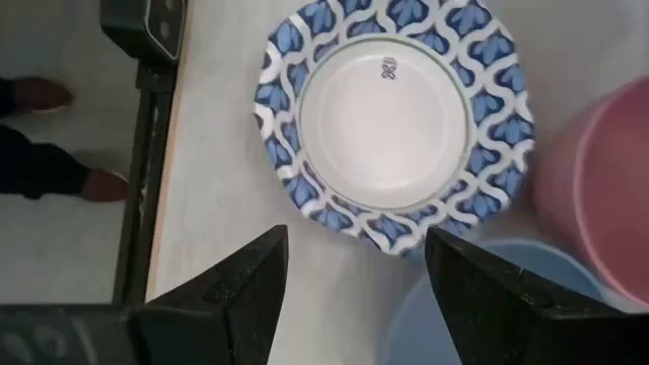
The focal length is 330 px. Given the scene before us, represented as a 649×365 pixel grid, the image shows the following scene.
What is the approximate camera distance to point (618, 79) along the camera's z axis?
0.891 feet

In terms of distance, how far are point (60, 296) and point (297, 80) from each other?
1.304 metres

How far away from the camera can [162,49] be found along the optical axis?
0.648 ft

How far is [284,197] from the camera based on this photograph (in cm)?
23.4

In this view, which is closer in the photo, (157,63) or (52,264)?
(157,63)

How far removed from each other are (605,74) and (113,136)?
1.233 metres

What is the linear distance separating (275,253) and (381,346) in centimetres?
18.8

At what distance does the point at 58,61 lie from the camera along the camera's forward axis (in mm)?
1055

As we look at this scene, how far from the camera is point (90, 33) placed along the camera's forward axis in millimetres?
1061

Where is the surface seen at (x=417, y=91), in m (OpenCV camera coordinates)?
(0.067, -0.069, 0.244)

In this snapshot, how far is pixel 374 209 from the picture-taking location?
22.4cm

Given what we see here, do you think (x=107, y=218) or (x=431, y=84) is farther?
(x=107, y=218)

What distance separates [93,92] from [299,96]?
1155mm

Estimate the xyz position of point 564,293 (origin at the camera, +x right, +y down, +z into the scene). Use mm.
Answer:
(47, 21, 64)

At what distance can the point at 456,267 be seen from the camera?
8.6 centimetres

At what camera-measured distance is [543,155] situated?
256 mm

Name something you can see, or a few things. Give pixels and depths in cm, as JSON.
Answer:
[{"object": "table", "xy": [228, 193], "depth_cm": 22.9}]
